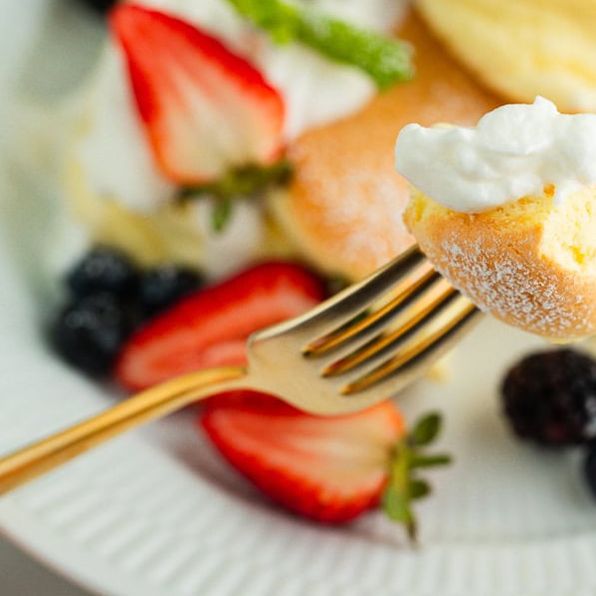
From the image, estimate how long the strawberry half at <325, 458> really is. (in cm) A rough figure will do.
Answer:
4 centimetres
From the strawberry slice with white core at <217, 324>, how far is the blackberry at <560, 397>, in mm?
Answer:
64 millimetres
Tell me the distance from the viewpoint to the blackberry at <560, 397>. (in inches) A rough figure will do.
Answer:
12 inches
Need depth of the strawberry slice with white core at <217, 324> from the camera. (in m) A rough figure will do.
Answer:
0.31 metres
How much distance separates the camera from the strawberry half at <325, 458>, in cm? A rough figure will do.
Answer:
29 centimetres
